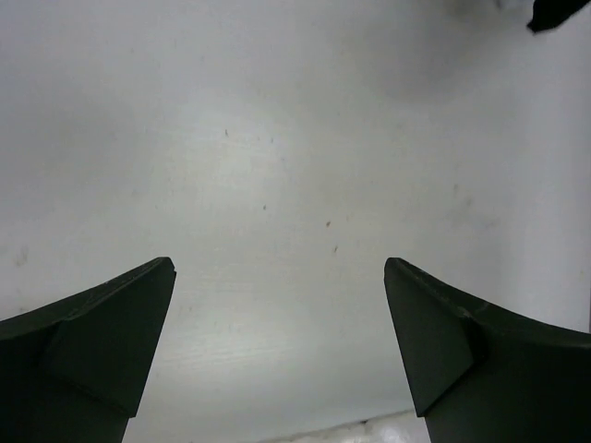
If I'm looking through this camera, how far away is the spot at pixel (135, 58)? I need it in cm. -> 27.2 cm
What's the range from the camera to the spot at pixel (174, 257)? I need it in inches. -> 11.3 in
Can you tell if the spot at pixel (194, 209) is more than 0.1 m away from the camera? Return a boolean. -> true
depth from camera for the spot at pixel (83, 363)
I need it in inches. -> 3.3 in
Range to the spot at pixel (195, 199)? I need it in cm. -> 29.4 cm
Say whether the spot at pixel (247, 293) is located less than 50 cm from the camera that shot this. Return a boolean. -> true
